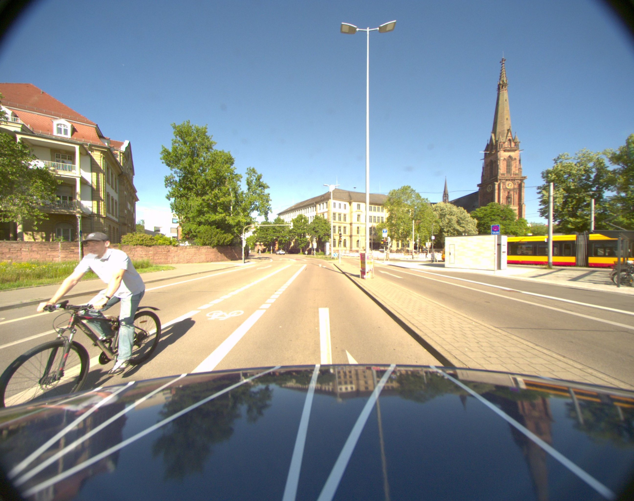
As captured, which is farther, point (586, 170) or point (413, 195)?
point (413, 195)

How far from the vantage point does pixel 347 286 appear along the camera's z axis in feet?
33.8

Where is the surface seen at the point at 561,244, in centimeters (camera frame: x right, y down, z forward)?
(2417, -79, 2207)

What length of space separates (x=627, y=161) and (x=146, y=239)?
71997mm

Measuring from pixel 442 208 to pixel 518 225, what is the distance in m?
31.7

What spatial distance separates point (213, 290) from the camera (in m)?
10.1

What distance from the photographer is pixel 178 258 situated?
2662 centimetres

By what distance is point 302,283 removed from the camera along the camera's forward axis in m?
11.6

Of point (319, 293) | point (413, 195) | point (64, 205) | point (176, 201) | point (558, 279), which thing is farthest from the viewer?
point (413, 195)

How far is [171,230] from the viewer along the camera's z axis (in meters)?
77.8

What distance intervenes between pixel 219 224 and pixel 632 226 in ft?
210

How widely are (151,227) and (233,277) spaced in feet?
256

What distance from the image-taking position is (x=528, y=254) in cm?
2404

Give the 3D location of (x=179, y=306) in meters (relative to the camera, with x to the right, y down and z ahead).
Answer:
(-4.47, 1.74, 7.20)

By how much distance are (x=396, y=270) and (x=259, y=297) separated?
1323cm

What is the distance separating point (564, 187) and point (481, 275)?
45.9 metres

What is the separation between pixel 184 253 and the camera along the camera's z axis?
27.3 m

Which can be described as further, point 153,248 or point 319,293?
point 153,248

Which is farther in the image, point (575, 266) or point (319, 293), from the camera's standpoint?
point (575, 266)

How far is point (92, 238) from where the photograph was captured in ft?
96.5

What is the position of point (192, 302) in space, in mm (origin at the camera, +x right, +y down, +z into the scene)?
(-4342, 1724, 7712)

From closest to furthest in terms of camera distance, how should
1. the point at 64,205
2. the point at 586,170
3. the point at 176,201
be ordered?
1. the point at 64,205
2. the point at 176,201
3. the point at 586,170

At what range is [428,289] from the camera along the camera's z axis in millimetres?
9406
